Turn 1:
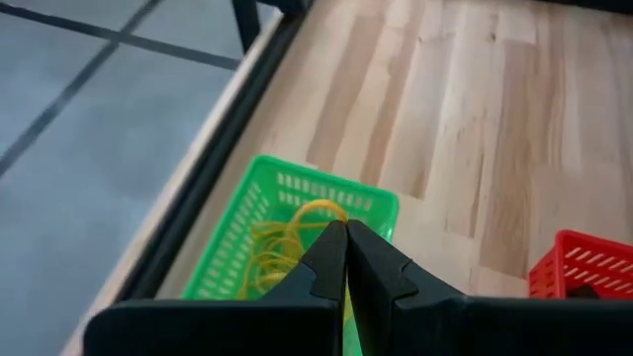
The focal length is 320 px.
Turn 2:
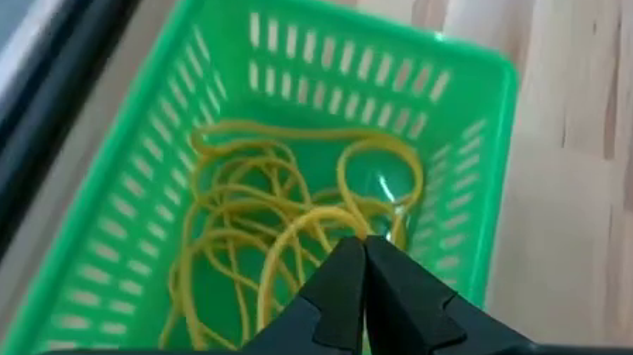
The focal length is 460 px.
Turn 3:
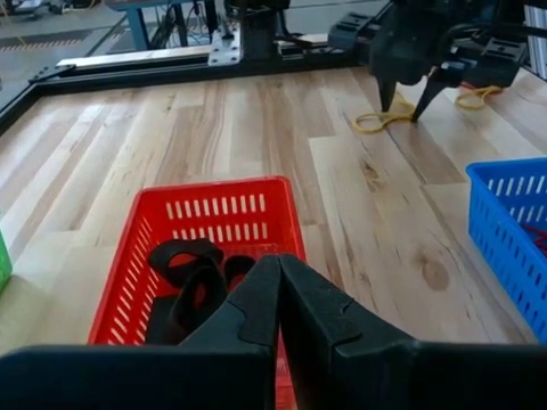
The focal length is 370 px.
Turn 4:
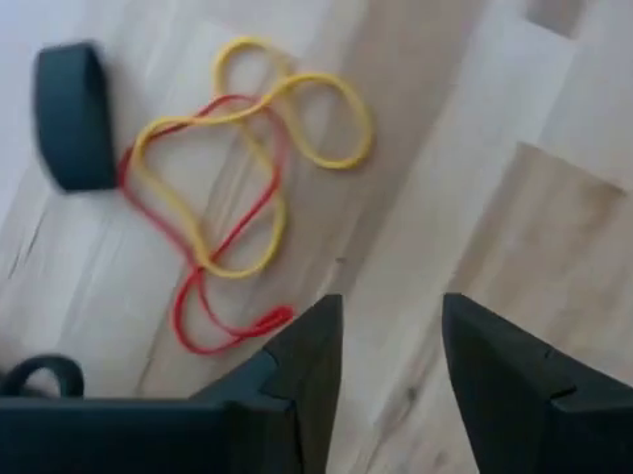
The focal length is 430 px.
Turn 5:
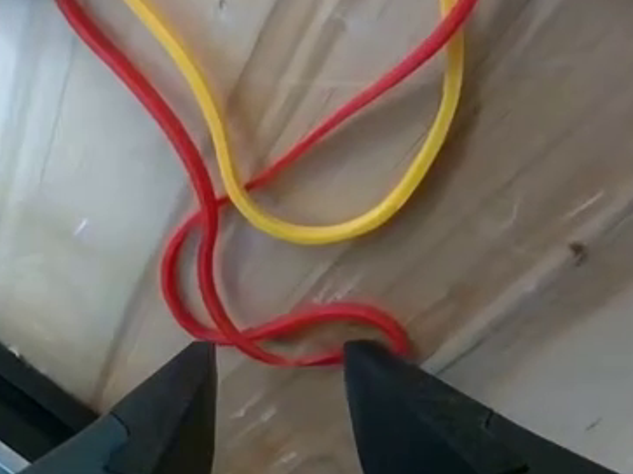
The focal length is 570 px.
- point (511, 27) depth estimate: 7.9cm.
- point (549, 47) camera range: 7.9cm.
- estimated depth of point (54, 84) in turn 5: 10.0cm.
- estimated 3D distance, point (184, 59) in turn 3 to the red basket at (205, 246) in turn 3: 45.6cm.
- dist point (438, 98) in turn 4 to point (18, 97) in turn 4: 16.9cm.
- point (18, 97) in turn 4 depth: 18.6cm.
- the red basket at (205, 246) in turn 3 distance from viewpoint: 26.7cm.
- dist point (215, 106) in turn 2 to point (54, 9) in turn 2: 8.3cm.
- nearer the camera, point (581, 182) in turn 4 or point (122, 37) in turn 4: Point (581, 182) in turn 4.
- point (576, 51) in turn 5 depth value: 7.9cm.
